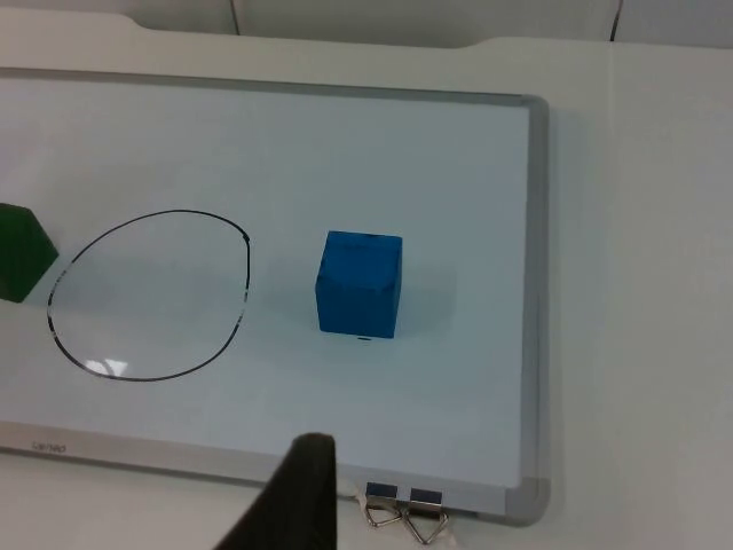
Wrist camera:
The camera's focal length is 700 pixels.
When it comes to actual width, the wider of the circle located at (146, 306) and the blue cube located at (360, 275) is the circle.
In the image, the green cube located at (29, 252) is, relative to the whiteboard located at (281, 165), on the left.
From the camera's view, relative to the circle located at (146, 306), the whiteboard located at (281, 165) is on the right.
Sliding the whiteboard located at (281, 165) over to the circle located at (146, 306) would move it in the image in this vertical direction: down.
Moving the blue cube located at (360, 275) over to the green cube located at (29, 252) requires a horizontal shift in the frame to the left.
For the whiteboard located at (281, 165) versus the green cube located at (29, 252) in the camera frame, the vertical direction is up.
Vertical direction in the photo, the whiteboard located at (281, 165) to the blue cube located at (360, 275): down.
